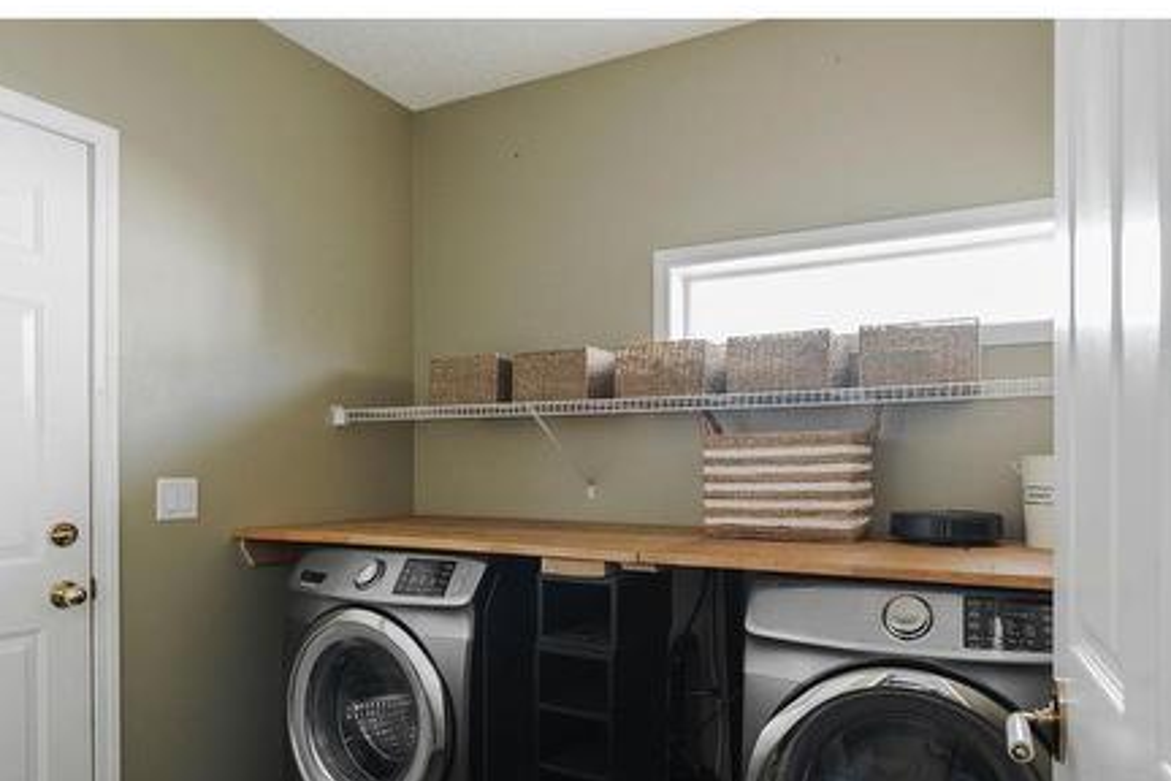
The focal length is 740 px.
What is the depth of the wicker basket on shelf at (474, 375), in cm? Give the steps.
Edges: (427, 379), (511, 379)
Physical span ~ 28.3 cm
Span in pixels = 511 - 427 = 84 px
Depth = focal length * physical span / span in pixels = 740 * 28.3 / 84 = 249.3 cm
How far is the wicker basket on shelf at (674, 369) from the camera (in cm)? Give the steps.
Edges: (613, 372), (722, 370)
Physical span ~ 32.5 cm
Span in pixels = sqrt((722 - 613)**2 + (372 - 370)**2) = 109 px
Depth = focal length * physical span / span in pixels = 740 * 32.5 / 109 = 220.6 cm
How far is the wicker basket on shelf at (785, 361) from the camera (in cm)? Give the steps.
Edges: (724, 365), (847, 357)
Physical span ~ 34.2 cm
Span in pixels = sqrt((847 - 724)**2 + (365 - 357)**2) = 123 px
Depth = focal length * physical span / span in pixels = 740 * 34.2 / 123 = 205.8 cm
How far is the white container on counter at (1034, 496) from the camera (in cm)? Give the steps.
Edges: (1036, 454), (1039, 549)
Physical span ~ 23.4 cm
Span in pixels = sqrt((1039 - 1036)**2 + (549 - 454)**2) = 95 px
Depth = focal length * physical span / span in pixels = 740 * 23.4 / 95 = 182.3 cm
